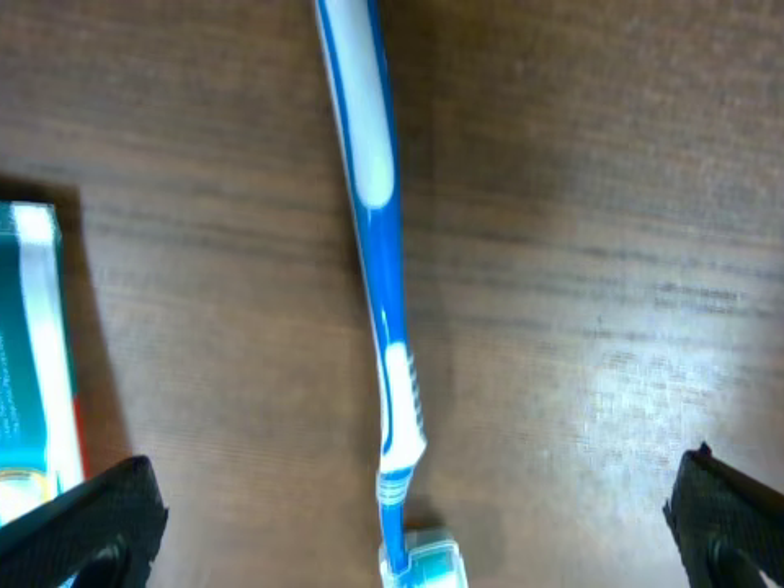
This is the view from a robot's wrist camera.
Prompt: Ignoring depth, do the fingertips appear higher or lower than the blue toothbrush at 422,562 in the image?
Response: higher

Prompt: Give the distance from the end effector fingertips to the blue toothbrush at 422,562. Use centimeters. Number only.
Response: 7.4

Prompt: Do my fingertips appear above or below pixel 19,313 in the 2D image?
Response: below

